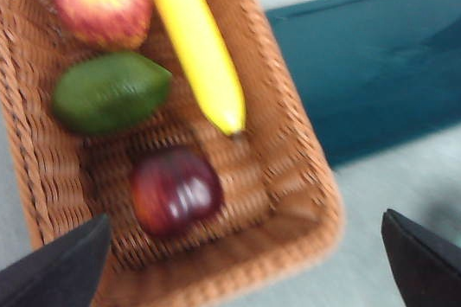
Picture a shutter sliding down over the image from the top. Which gets covered first: the green oval fruit @ [110, 92] or the banana?
=> The banana
A vertical line starts at the photo's centre and slides sideways. To cross the wicker basket @ [310, 171] before reaching a side edge, which way should it slide, left or right?
=> Right
Suppose someone mistakenly exchanged the positions of the green oval fruit @ [110, 92] and the banana. Would the banana end up on the right or left of the green oval fruit @ [110, 92] from this camera's view?
=> Left
Between the green oval fruit @ [110, 92] and the image centre, which has the smaller pixel x-coordinate, the centre or the object?
=> The object
